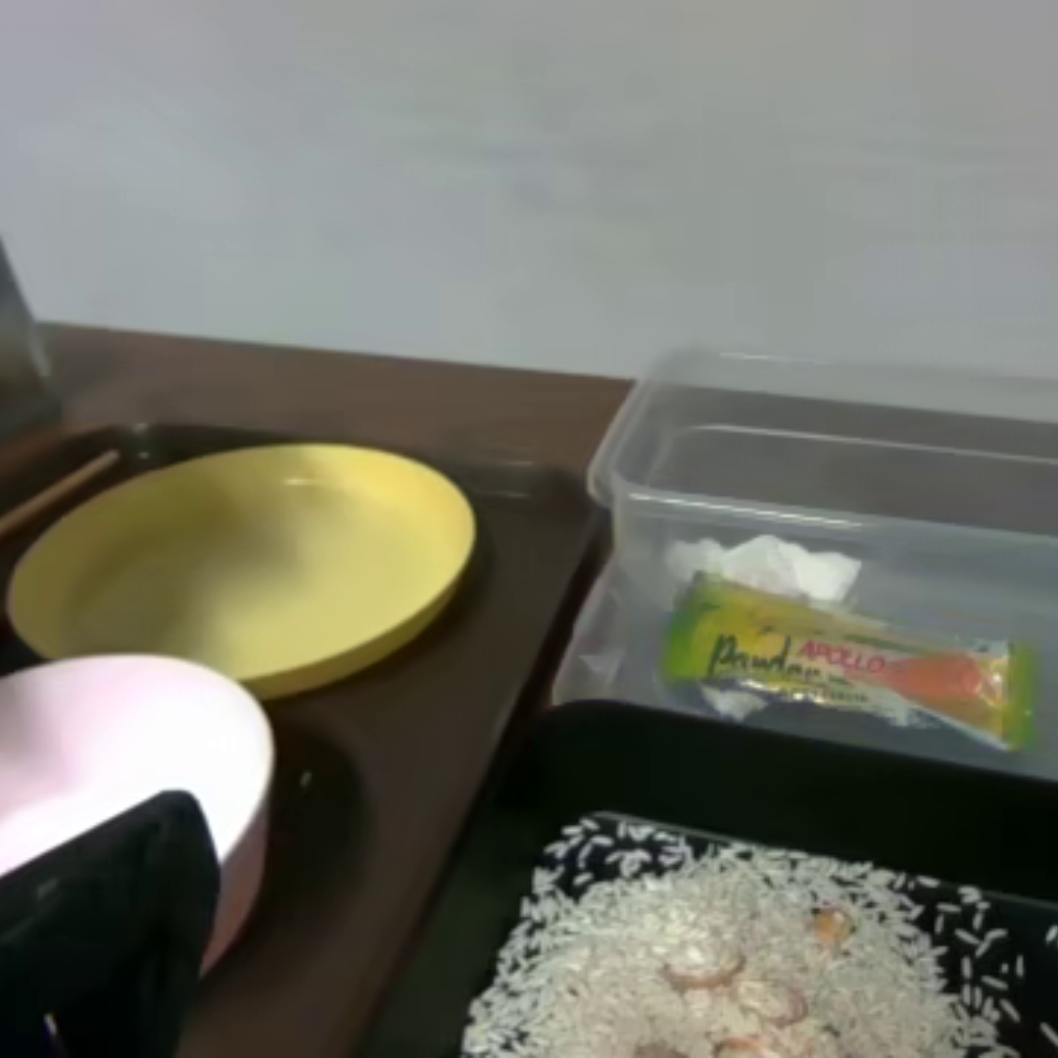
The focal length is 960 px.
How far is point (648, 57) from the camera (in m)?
0.53
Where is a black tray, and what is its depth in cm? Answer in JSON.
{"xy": [1047, 841], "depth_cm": 27.6}
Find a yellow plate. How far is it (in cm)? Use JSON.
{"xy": [265, 559], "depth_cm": 42.7}
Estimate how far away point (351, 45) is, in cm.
55.8
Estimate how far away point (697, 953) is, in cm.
26.0
